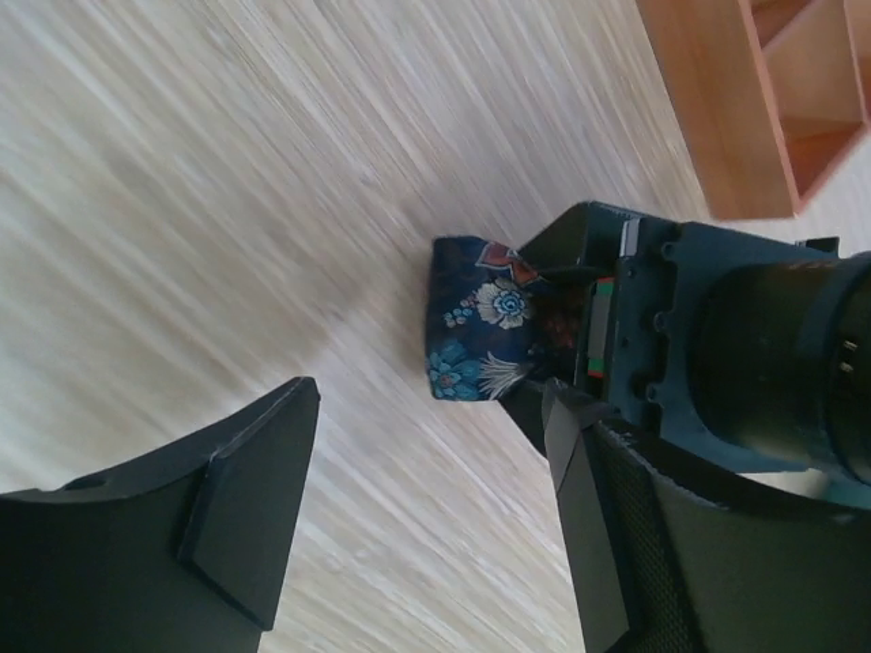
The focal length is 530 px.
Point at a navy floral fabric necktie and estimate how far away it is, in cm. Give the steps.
Location: (504, 325)
Opposite edges: (495, 398), (509, 248)
Span in the image = √((509 - 495)² + (398 - 248)²) = 151 px
Physical span ≈ 5.4 cm
Distance = focal length · physical span / span in the image = 530 · 5.4 / 151 = 19.0 cm
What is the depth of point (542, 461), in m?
0.273
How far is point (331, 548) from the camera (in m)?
0.218
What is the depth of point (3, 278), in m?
0.154
